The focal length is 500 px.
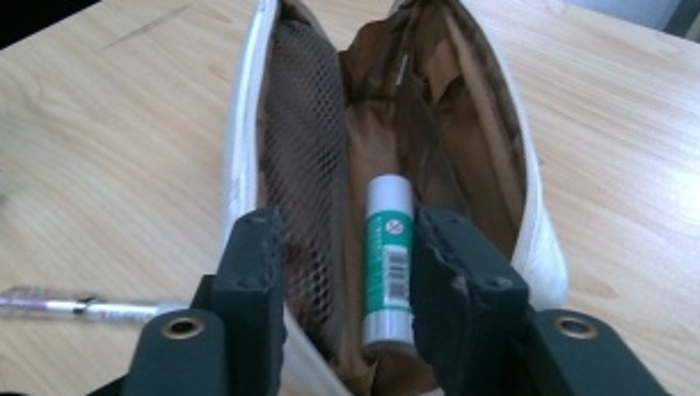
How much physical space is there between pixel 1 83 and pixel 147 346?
0.409m

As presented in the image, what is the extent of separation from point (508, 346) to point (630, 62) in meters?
0.370

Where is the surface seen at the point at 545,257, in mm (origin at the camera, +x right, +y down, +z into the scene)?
(58, 18, 153)

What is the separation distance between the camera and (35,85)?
0.366 m

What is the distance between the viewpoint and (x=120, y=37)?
0.408m

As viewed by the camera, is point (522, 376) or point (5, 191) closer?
point (522, 376)

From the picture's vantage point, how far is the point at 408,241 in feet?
0.791

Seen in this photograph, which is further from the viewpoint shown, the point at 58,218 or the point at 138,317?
the point at 58,218

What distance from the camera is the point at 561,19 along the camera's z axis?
41.8 cm

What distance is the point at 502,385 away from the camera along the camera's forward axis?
7.9cm

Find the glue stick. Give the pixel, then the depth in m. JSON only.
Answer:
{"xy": [385, 275], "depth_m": 0.229}

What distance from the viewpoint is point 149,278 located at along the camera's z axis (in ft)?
0.842

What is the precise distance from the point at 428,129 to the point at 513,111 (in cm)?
6.5

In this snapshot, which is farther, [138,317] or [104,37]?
[104,37]

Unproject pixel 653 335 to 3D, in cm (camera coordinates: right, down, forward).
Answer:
(14.1, 6.4, 24.1)

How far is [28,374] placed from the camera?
222 mm

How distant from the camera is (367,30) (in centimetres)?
28.7

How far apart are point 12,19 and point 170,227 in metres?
0.640
